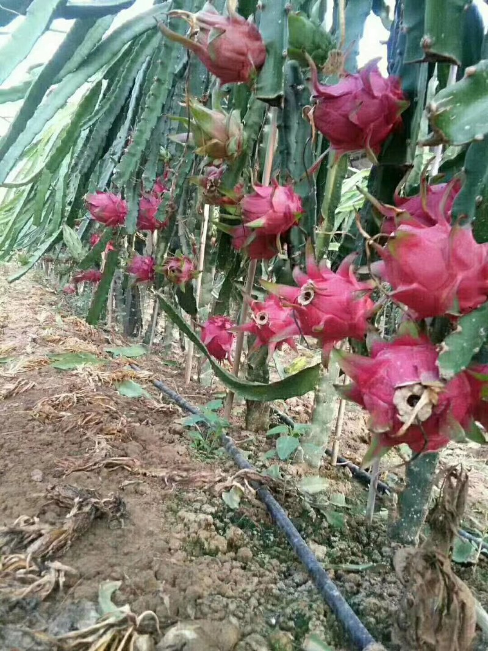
How far off is the black drip irrigation hose at column 341, row 460 from whoever took this picture, in millimetres? -> 1362
Please tell me whether the bamboo stake at column 252, row 262 or the red dragon fruit at column 328, row 301 is farther from the camera. -> bamboo stake
I want to know how far the small green plant at column 207, row 428 is from the camera. (in millimetres) -> 1397
How far is the spot at column 279, row 13 from where the picture was taken, in millimetres? -> 978
Estimate the true distance between the small green plant at column 207, row 428 and the black drip irrigation hose at column 341, row 460. (in millimetres) -> 257
